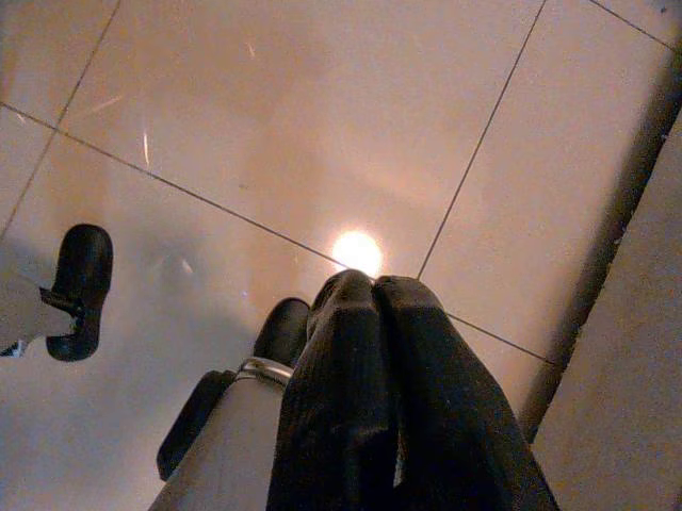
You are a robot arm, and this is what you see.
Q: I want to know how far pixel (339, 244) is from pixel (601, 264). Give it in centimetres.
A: 41.9
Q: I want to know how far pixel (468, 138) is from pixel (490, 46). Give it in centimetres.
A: 14.8
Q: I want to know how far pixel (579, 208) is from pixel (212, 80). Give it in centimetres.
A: 59.1
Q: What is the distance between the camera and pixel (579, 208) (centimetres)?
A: 67.9
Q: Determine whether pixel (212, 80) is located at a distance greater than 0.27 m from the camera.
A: yes
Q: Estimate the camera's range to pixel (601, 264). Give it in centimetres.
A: 68.5
